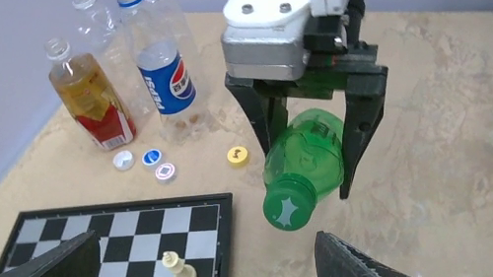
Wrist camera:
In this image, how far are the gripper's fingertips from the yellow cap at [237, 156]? 38.5 cm.
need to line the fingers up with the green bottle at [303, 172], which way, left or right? Right.
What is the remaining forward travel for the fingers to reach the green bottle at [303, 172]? 9.0 cm.
